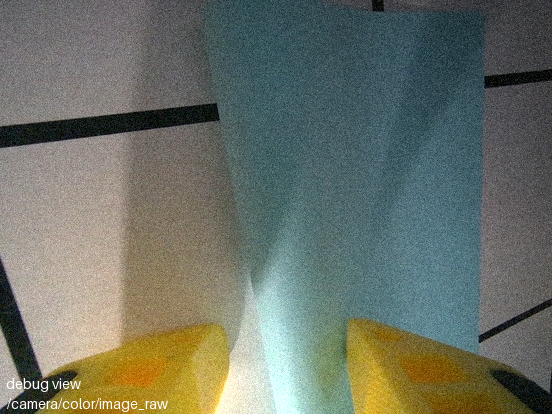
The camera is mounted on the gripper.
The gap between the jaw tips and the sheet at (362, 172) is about two inches.
